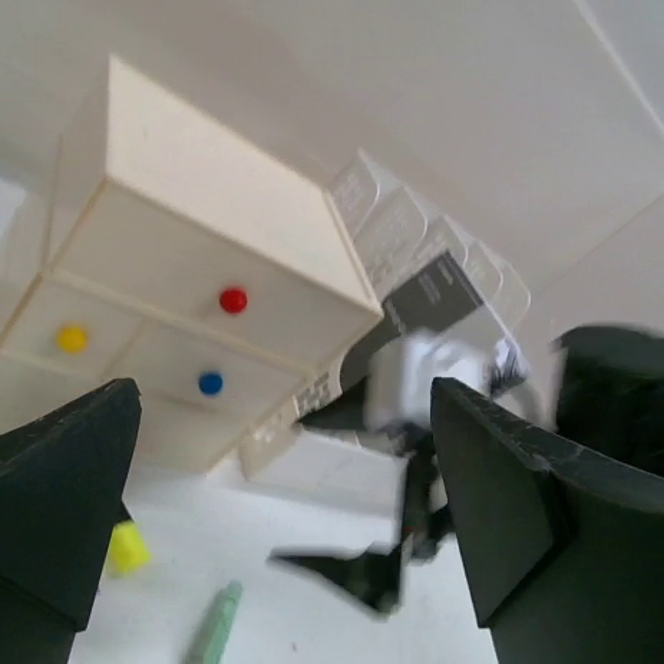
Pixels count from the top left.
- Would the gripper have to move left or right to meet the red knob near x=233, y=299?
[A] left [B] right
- A
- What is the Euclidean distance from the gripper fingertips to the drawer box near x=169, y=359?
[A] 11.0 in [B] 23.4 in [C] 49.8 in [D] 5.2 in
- A
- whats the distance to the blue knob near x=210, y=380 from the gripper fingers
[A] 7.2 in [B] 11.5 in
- B
